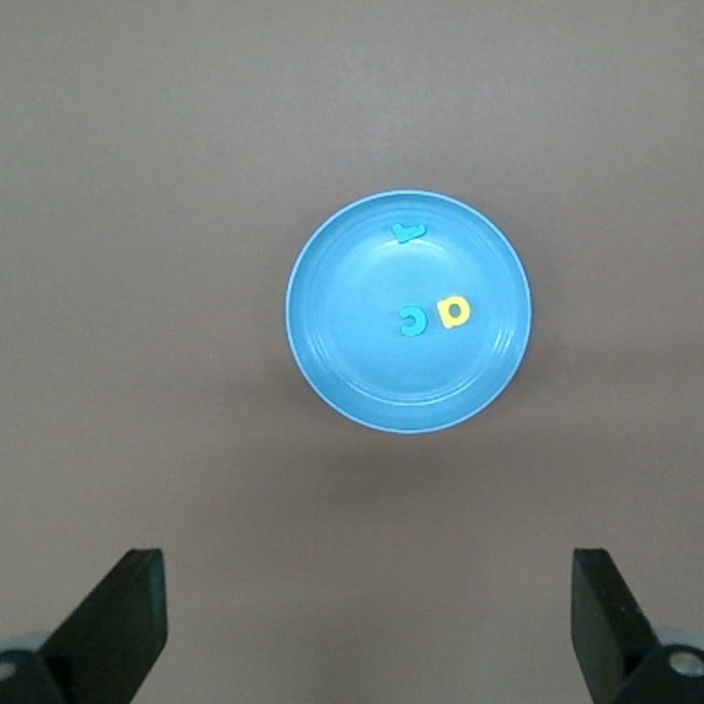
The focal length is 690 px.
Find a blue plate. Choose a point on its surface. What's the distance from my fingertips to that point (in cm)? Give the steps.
Where the fingertips would meet: pixel (371, 563), depth ≈ 16.4 cm
Blue plate: pixel (406, 294), depth ≈ 57.0 cm
Ahead = object depth - fingertip depth = 57.0 - 16.4 = 40.6 cm
Right of the fingertips ≈ 0.4 cm
Down from the fingertips ≈ -6.9 cm
Total distance = sqrt(ahead^2 + right^2 + down^2) = sqrt(40.6^2 + 0.4^2 + (-6.9)^2) = 41.2 cm
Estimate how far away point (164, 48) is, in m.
0.551
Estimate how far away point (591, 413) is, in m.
0.588
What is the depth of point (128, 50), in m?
0.552
